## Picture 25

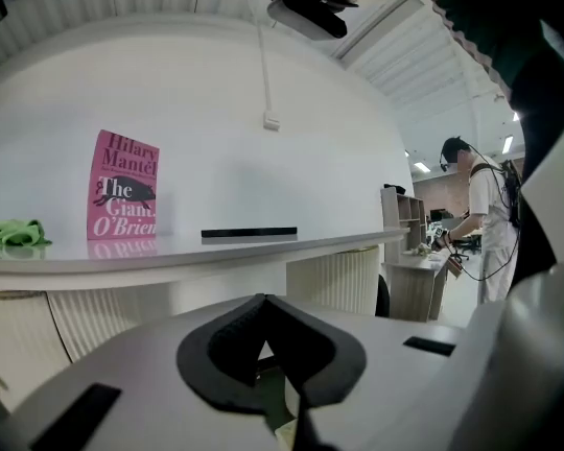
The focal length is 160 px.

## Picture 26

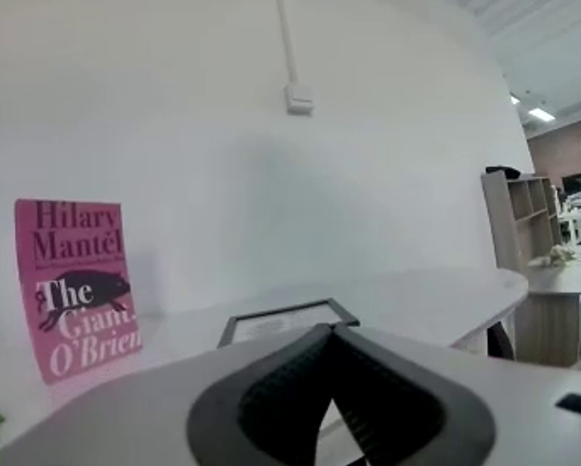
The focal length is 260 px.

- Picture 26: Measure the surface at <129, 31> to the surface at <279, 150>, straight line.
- 0.616 m
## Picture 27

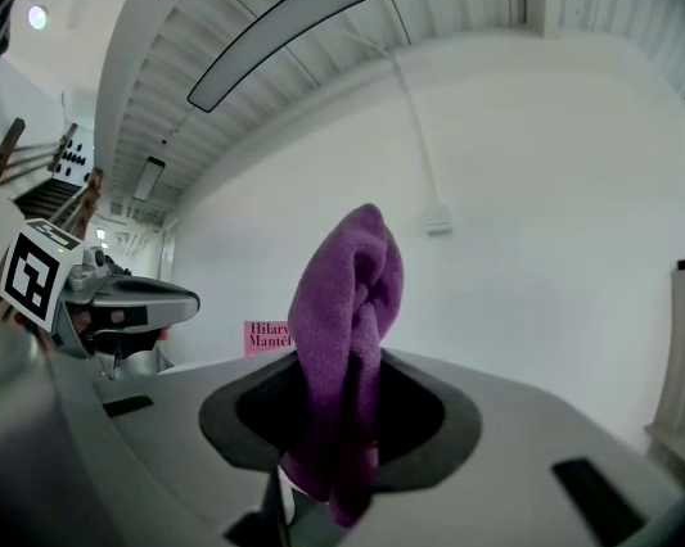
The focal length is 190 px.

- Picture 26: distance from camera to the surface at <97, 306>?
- 0.337 m
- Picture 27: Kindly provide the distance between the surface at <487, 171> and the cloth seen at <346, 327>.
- 0.790 m
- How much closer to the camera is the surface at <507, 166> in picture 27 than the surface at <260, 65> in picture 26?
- 0.225 m
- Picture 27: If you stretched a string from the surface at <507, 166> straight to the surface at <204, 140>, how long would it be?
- 2.426 m
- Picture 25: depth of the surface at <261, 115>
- 0.724 m
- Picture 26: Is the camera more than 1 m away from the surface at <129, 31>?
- no
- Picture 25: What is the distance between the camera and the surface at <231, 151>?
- 0.641 m
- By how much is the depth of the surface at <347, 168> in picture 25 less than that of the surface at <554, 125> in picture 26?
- 2.563 m
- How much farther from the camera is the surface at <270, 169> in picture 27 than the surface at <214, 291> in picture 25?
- 0.566 m
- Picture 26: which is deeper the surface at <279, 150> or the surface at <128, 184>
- the surface at <279, 150>
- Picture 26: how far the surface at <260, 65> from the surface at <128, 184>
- 0.539 m
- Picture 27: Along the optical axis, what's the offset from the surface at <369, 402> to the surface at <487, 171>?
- 0.457 m
